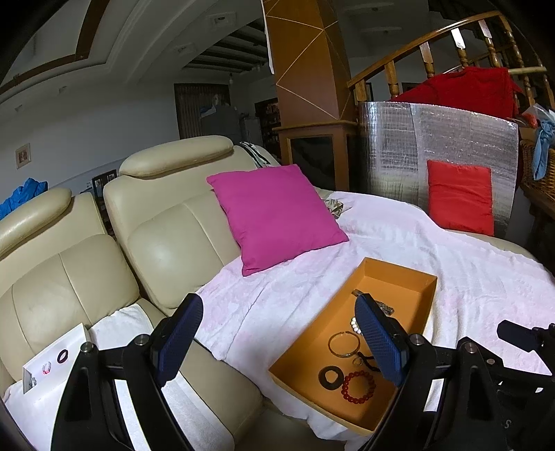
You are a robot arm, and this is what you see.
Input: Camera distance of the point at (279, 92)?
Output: 105.8 cm
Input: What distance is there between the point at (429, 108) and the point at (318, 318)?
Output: 118.9 cm
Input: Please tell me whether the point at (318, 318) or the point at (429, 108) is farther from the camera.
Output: The point at (429, 108)
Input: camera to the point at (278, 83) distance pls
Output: 103.4 cm
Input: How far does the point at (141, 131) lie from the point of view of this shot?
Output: 309.1 cm
